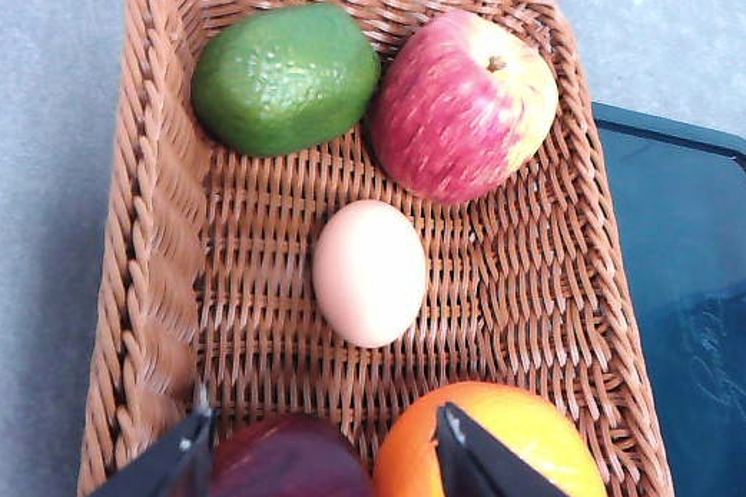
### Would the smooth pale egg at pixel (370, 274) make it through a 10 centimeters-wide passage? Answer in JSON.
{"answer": true}

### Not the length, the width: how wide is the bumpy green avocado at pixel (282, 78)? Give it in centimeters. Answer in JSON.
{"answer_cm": 5.4}

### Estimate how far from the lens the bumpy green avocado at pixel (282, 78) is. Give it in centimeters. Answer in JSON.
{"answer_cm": 23.9}

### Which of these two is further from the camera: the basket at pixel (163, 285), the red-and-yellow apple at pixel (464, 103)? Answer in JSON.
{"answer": "red-and-yellow apple"}

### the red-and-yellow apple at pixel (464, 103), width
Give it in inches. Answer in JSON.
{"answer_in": 2.7}

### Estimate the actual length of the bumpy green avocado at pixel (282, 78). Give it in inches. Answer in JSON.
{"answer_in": 3.0}

